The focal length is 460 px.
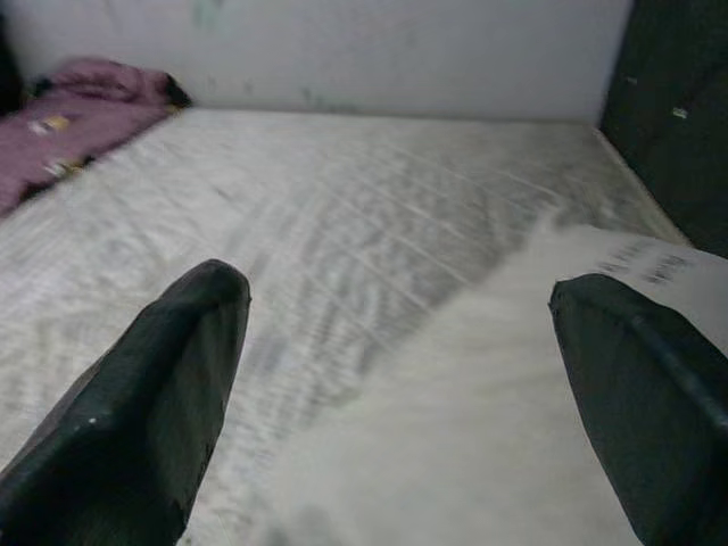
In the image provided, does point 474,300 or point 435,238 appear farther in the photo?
point 435,238

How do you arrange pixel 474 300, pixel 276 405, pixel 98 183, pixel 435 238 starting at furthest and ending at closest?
pixel 98 183
pixel 435 238
pixel 276 405
pixel 474 300

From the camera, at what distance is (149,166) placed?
44.34 inches

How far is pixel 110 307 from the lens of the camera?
2.301ft

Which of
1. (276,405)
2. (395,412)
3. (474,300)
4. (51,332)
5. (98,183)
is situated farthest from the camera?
(98,183)

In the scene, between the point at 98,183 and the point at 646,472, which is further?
the point at 98,183

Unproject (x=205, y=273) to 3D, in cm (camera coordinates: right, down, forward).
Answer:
(-3.1, 0.1, 8.8)

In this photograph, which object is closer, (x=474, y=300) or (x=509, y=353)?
(x=509, y=353)

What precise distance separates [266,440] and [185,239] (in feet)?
1.554

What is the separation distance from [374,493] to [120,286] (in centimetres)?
60.0

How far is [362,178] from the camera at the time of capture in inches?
40.85

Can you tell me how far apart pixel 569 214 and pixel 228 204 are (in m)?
0.682

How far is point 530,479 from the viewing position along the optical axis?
11.91 inches

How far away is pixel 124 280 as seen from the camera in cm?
75.6

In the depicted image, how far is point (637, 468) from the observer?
0.245 ft

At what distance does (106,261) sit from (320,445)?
62.6cm

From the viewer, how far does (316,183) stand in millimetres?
1022

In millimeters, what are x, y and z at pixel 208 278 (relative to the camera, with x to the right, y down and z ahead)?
(-29, 2, 86)

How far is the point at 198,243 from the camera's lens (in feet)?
2.748

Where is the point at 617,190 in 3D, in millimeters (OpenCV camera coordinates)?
(525, -164, 961)

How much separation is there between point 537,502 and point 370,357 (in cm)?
33.4

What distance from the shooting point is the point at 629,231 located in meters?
0.839

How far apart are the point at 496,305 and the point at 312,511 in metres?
0.256
